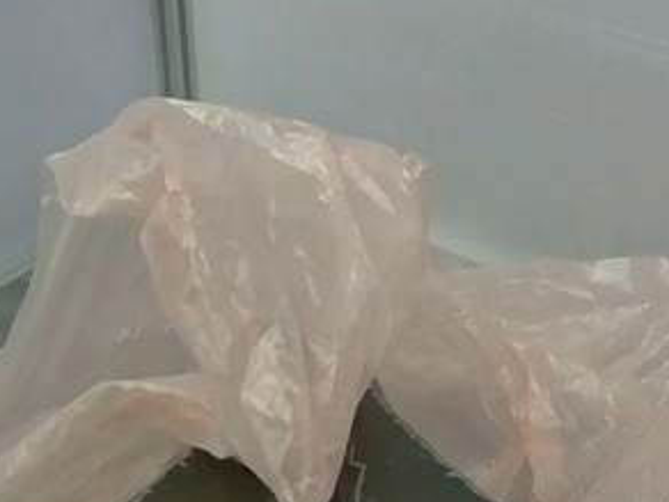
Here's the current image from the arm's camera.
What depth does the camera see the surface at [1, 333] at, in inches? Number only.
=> 32
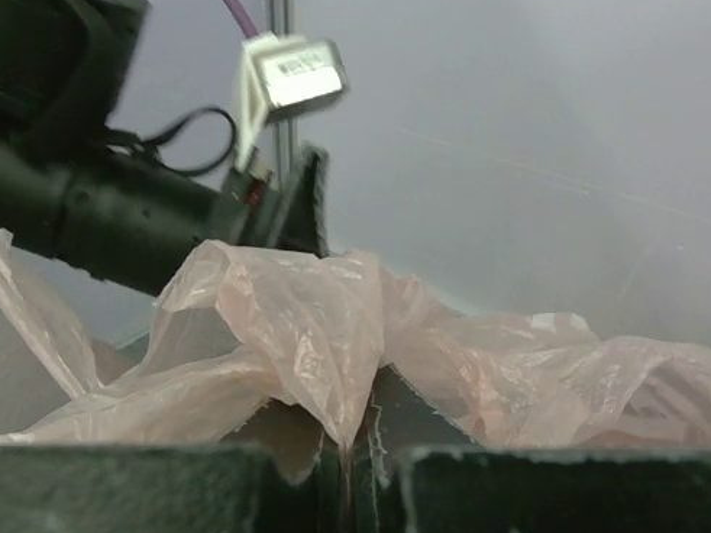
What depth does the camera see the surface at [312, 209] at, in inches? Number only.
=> 10
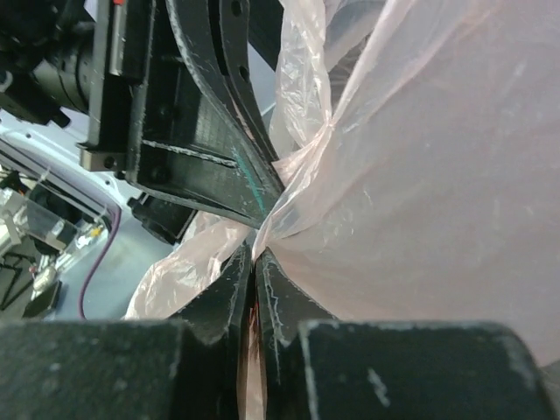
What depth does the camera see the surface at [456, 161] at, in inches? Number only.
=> 7
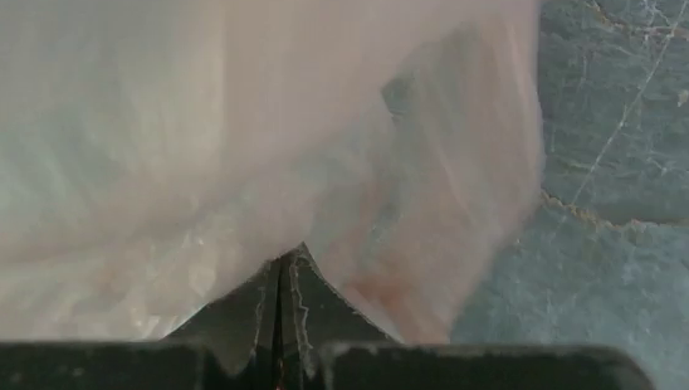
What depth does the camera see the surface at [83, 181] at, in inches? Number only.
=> 8
